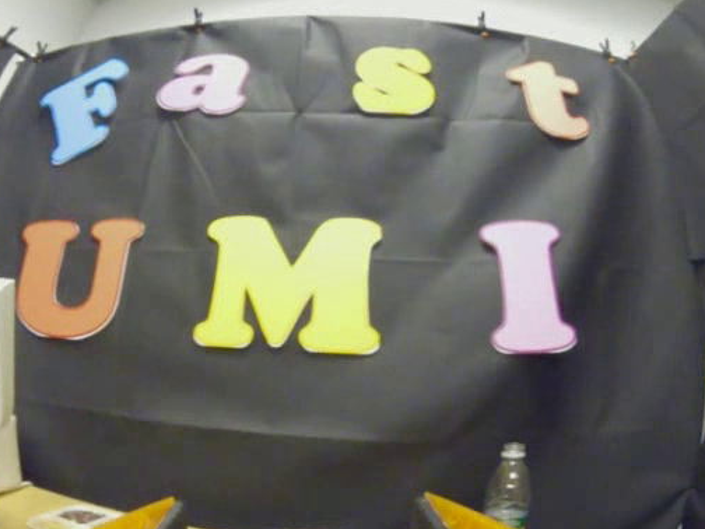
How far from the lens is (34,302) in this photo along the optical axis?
0.820 metres

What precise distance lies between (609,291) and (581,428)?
0.329m

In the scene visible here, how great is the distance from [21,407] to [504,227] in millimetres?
1132

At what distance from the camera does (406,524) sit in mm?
700

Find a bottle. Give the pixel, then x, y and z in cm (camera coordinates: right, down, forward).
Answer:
[507, 490], at (22.0, 33.1, 50.9)

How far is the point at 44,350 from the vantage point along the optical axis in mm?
786

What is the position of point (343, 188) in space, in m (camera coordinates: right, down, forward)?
(-0.016, -0.185, 0.951)

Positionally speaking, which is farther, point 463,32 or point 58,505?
point 463,32

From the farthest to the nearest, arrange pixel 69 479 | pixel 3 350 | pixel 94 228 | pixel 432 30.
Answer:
pixel 432 30 → pixel 94 228 → pixel 69 479 → pixel 3 350

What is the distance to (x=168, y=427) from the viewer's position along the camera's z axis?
75.0 centimetres

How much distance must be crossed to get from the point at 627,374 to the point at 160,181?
3.699 ft

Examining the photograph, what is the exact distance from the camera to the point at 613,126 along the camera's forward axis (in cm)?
99.4

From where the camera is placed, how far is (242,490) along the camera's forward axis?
2.334ft

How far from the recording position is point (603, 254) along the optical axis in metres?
0.884

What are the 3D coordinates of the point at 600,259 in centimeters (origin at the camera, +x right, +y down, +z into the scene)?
(54.4, -3.3, 87.9)

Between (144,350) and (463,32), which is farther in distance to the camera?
(463,32)

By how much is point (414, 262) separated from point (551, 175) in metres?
0.421

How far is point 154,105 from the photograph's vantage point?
1.016 meters
